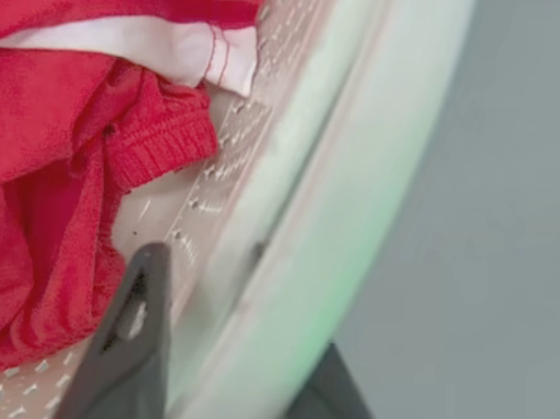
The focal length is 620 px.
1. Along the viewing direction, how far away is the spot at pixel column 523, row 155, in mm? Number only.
277
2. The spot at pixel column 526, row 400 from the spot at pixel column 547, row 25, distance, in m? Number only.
0.160
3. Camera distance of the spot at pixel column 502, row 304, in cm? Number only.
27.4
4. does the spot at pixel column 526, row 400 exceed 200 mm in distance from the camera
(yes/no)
yes
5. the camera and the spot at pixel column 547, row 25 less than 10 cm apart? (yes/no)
no
